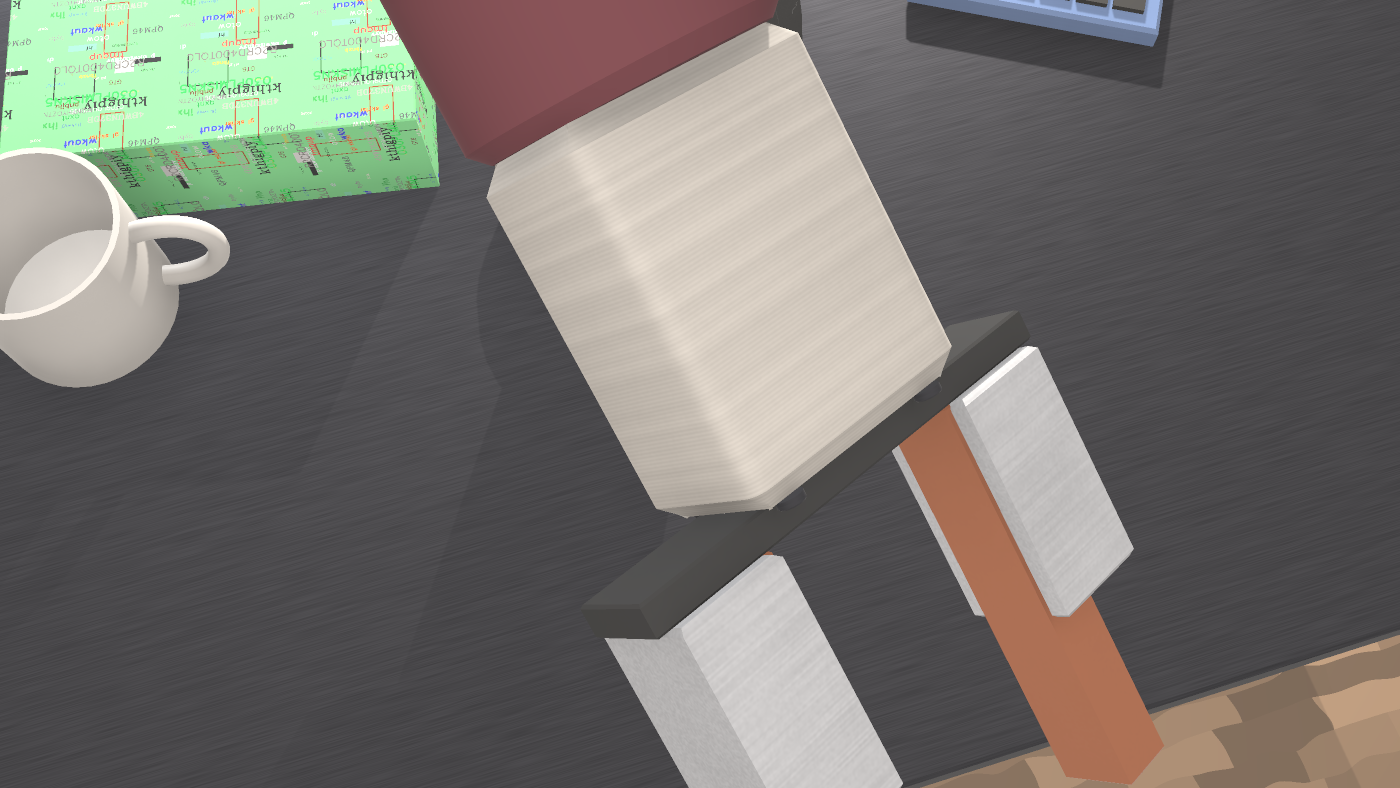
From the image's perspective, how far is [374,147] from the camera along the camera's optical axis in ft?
2.284

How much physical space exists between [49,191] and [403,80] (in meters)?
0.175

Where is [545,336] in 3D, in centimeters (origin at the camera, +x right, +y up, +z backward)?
(-7.5, 2.8, -70.4)

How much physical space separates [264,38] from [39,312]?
0.169 metres

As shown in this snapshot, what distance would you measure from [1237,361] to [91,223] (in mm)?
561

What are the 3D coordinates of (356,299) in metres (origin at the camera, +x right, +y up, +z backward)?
(-0.168, 0.046, -0.713)

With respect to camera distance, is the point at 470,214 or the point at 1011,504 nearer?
the point at 1011,504

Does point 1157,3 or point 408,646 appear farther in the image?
point 1157,3

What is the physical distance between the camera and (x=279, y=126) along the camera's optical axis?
677 millimetres

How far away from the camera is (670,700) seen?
0.718 ft

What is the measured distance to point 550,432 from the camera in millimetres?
685

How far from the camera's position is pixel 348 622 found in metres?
0.652

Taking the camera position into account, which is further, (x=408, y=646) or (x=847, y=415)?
(x=408, y=646)

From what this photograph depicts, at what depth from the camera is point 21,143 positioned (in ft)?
2.217

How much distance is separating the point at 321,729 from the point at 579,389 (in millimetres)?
192

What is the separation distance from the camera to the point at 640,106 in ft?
0.690

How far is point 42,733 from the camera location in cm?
63.5
